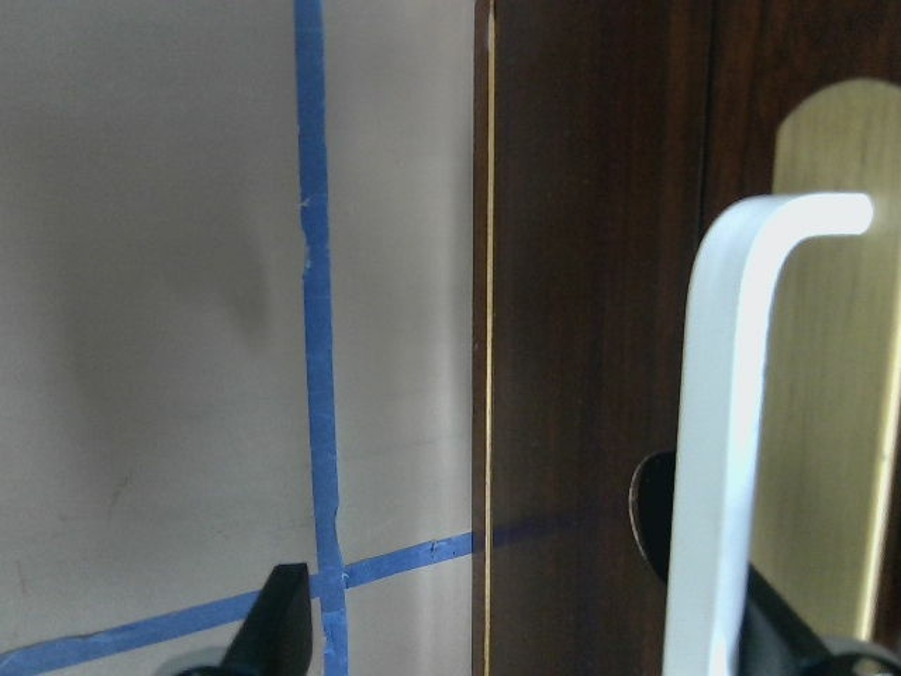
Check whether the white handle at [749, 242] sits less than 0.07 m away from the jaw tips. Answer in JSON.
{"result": false}
